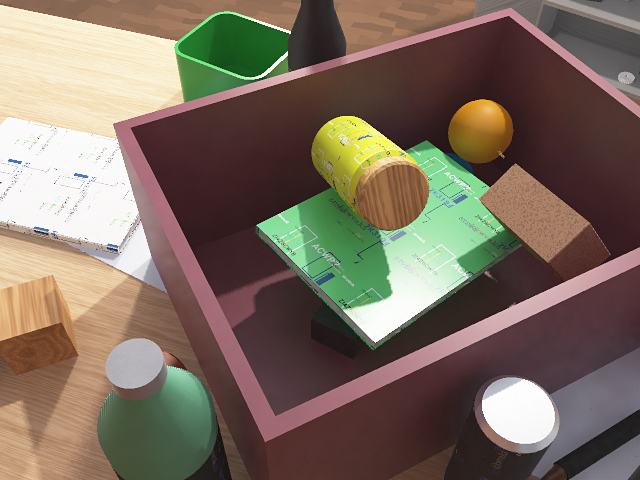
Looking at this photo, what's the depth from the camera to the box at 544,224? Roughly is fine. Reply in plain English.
Along the camera's viewing axis, the box at 544,224 is 51 cm out.
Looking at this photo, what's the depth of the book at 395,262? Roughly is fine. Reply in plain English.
Along the camera's viewing axis, the book at 395,262 is 55 cm out.
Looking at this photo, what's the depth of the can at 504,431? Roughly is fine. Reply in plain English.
Along the camera's viewing axis, the can at 504,431 is 40 cm out.
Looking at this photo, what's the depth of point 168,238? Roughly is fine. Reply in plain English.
Along the camera's viewing axis, point 168,238 is 45 cm out.
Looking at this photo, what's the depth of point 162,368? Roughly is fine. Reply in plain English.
Along the camera's viewing axis, point 162,368 is 35 cm out.
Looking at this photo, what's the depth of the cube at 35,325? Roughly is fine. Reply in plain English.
Along the camera's viewing axis, the cube at 35,325 is 54 cm out.
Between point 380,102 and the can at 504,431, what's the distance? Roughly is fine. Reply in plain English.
The distance from point 380,102 to the can at 504,431 is 35 cm.
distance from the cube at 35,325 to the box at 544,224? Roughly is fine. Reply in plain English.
The straight-line distance between the cube at 35,325 and the box at 544,224 is 42 cm.
